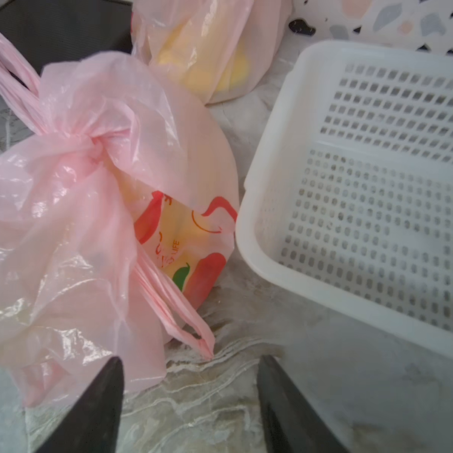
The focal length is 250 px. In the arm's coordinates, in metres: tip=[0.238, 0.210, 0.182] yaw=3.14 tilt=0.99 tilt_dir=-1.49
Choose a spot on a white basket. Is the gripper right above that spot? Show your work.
White basket: at (399, 219)
Spot straight below the gripper: (213, 377)
Error right in the picture ≈ 0.212 m
Error up in the picture ≈ 0.143 m
Picture right, in the arm's axes = (cos(yaw), sin(yaw)) = (cos(3.14), sin(3.14)) = (-1.000, 0.002)
Picture up, in the arm's axes = (-sin(yaw), cos(yaw)) = (-0.002, -1.000)
Move = error right * picture right + error up * picture up = 0.212 * (-1.000, 0.002) + 0.143 * (-0.002, -1.000) = (-0.212, -0.143) m
Goal = tip + move = (0.238, 0.210) + (-0.212, -0.143) = (0.026, 0.067) m
Length of the move = sqrt((-0.212)^2 + (-0.143)^2) = 0.256 m
Lined up (within 0.02 m)? 0.256 >= 0.02, so no
